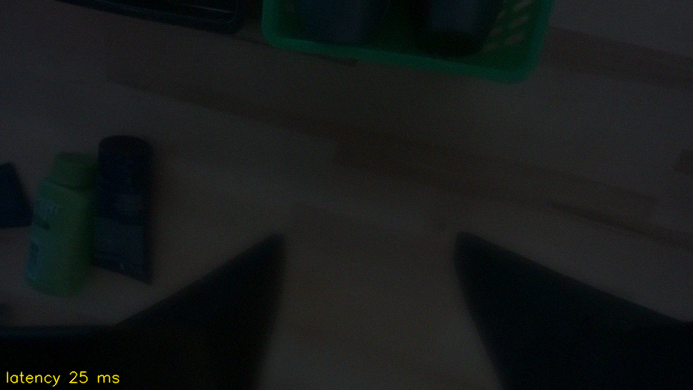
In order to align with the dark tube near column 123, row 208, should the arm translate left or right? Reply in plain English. To grasp the dark tube near column 123, row 208, the jaws have to slide left.
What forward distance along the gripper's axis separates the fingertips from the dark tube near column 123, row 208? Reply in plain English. Projected onto the approach axis, the distance from the fingertips to the dark tube near column 123, row 208 comes to 11 centimeters.
